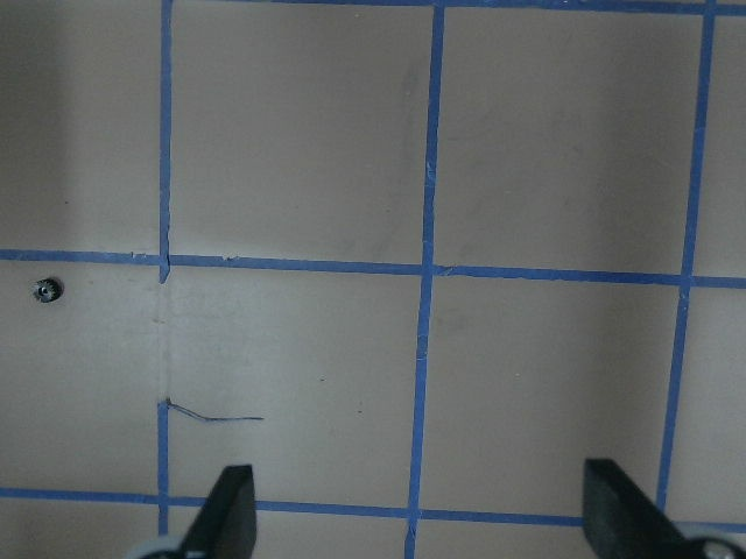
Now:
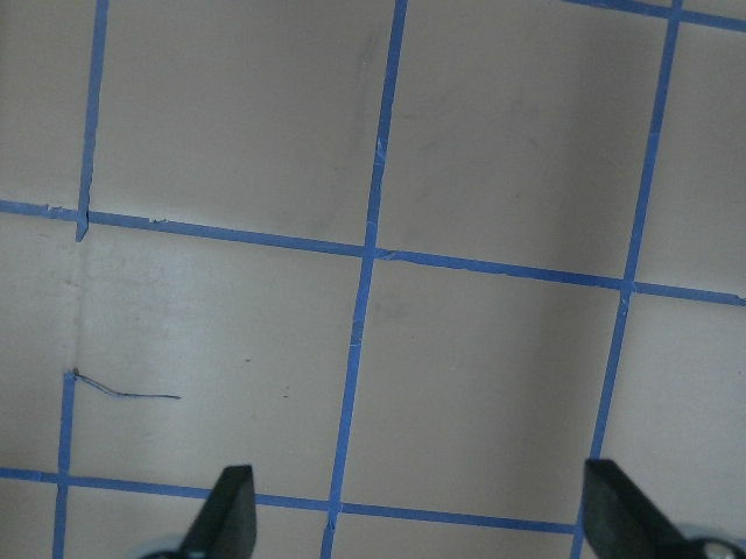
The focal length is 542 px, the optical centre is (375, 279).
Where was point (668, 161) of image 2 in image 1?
[716, 154]
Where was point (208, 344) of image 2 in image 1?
[284, 367]
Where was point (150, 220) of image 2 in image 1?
[224, 258]
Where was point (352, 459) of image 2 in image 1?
[427, 467]
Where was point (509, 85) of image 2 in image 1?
[550, 98]
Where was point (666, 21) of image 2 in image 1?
[701, 18]
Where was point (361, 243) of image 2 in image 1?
[419, 262]
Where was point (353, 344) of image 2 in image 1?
[419, 357]
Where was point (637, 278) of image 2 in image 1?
[694, 273]
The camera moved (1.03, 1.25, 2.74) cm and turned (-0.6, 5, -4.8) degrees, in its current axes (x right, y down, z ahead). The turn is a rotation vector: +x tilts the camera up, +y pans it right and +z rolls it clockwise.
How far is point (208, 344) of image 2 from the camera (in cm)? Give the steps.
Match in image 1: (284, 367)
Lens distortion: small
With the camera's turn undone = (284, 367) rotated by (0.6, -5, 4.8) degrees = (228, 353)
Disparity in x = 228 - 208 = 20 px
Pixels from centre = 228 - 375 = -147 px
Depth = (focal length * move right - pixels from centre * move ahead) / disparity = (542 * 1.03 - (-147) * 2.74) / 20 = (558.26 - (-402.78)) / 20 = 961.04 / 20 = 48.1 cm
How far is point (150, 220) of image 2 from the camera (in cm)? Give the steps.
Match in image 1: (224, 258)
Lens distortion: small
With the camera's turn undone = (224, 258) rotated by (0.6, -5, 4.8) degrees = (174, 237)
Disparity in x = 174 - 150 = 24 px
Pixels from centre = 174 - 375 = -201 px
Depth = (focal length * move right - pixels from centre * move ahead) / disparity = (542 * 1.03 - (-201) * 2.74) / 24 = (558.26 - (-550.74)) / 24 = 1109 / 24 = 46.2 cm
